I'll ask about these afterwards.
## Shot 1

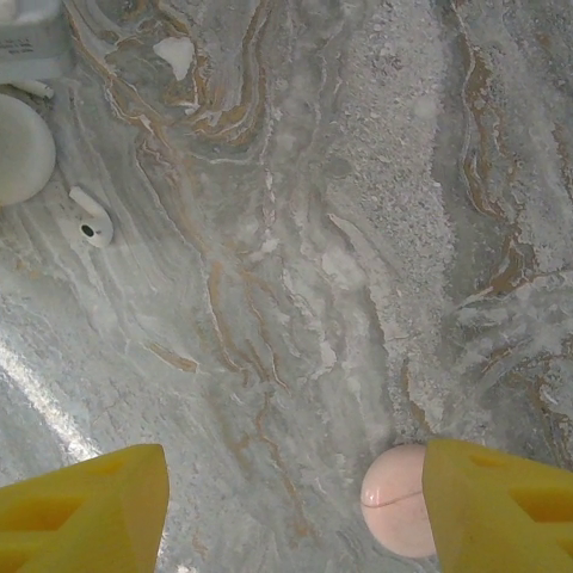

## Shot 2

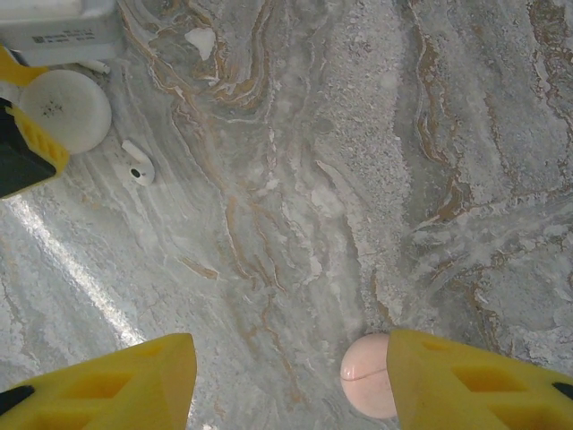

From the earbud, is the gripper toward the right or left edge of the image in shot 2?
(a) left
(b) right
b
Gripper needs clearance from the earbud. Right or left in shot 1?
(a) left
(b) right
b
